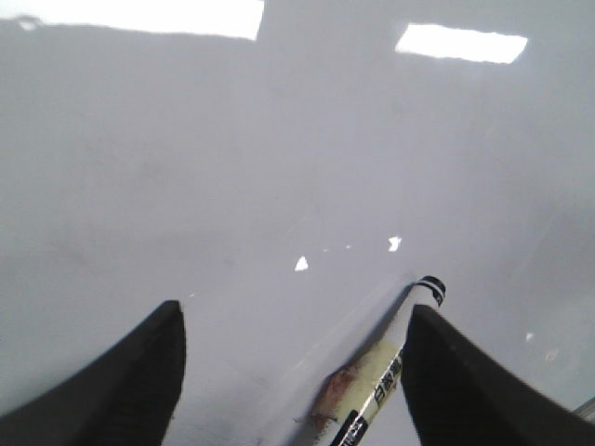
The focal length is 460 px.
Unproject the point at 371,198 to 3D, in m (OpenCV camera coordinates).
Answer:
(0.033, -0.003, 0.209)

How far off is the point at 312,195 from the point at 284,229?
0.02 m

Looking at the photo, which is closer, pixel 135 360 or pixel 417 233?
pixel 135 360

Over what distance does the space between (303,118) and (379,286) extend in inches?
3.27

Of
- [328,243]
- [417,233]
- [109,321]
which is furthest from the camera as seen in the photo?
[417,233]

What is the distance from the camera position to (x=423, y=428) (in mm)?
101

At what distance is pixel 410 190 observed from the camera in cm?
22.3

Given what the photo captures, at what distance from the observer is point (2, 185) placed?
0.427ft

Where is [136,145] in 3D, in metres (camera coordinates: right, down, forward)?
(-0.053, -0.019, 0.152)

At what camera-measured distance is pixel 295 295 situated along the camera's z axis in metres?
0.18

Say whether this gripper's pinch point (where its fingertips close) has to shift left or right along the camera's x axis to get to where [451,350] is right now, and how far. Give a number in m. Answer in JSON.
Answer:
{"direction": "right", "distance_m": 0.030}

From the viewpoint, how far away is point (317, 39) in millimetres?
194

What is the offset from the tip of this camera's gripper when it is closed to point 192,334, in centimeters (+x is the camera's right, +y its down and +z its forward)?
(-3.6, 1.2, 4.4)

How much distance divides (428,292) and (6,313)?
0.17 metres

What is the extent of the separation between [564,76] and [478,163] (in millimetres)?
114

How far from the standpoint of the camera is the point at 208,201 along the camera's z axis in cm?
16.5

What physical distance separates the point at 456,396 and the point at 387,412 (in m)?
0.14

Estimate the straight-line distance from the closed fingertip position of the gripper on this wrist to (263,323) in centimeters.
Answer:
6.1

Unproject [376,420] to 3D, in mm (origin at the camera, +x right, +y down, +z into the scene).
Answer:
(34, 95, 203)

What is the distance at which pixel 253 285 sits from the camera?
0.17 metres

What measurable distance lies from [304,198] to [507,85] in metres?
0.16

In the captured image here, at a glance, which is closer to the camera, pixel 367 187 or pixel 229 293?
pixel 229 293

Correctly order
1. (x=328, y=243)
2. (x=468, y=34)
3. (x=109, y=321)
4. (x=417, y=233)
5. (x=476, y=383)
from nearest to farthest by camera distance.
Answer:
(x=476, y=383) < (x=109, y=321) < (x=328, y=243) < (x=417, y=233) < (x=468, y=34)

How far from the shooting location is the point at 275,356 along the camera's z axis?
0.18 metres

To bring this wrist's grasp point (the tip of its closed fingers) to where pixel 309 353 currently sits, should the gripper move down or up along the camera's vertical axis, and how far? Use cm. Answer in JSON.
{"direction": "down", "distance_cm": 2.7}

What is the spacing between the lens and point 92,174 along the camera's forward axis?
14.4 centimetres

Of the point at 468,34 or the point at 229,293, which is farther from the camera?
the point at 468,34
